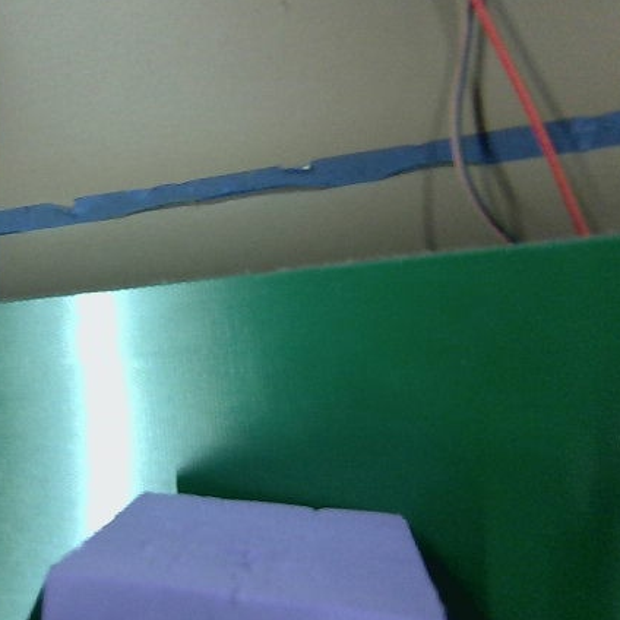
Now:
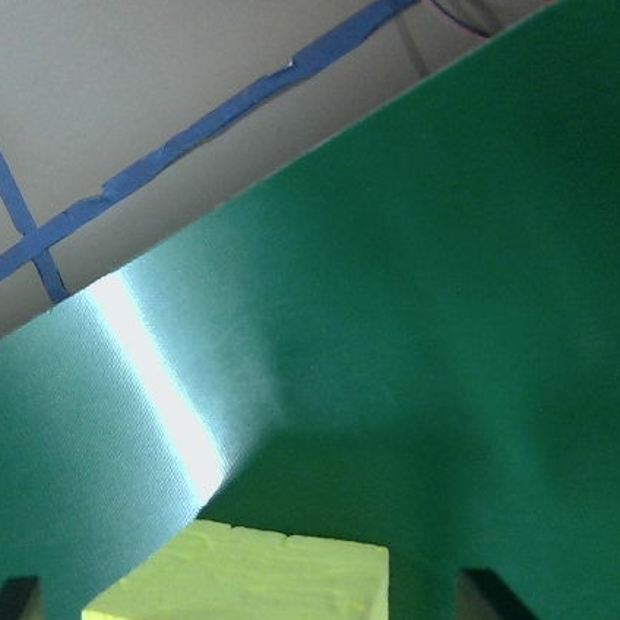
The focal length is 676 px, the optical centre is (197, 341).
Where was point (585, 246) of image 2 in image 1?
[508, 493]
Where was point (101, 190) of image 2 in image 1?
[72, 204]
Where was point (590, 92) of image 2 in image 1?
[575, 340]
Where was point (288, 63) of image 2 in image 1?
[305, 166]
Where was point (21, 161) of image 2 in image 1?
[7, 139]
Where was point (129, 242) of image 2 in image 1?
[77, 267]
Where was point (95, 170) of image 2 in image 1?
[75, 181]
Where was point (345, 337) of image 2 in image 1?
[233, 473]
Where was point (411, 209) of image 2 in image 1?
[352, 374]
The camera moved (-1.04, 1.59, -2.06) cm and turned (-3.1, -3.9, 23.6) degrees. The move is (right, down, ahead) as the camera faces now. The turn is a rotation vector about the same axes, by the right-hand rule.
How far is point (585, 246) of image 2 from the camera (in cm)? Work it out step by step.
Match in image 1: (508, 493)
Lens distortion: small
With the camera's turn undone = (508, 493) rotated by (3.1, 3.9, -23.6) degrees = (592, 311)
Disparity in y = 311 − 246 = 65 px
Pixels from centre = 311 − 341 = -30 px
Depth = (focal length × move down − pixels from centre × move ahead) ÷ disparity = (676 × 1.59 − (-30) × (-2.06)) ÷ 65 = (1074.84 − 61.8) ÷ 65 = 1013.04 ÷ 65 = 15.6 cm
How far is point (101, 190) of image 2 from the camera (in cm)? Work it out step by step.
Match in image 1: (72, 204)
Lens distortion: small
With the camera's turn undone = (72, 204) rotated by (3.1, 3.9, -23.6) degrees = (65, 221)
Disparity in x = 65 − 101 = -36 px
Pixels from centre = 65 − 197 = -132 px
Depth = (focal length × move right − pixels from centre × move ahead) ÷ disparity = (676 × (-1.04) − (-132) × (-2.06)) ÷ (-36) = (-703.04 − 271.92) ÷ (-36) = -974.96 ÷ (-36) = 27.1 cm
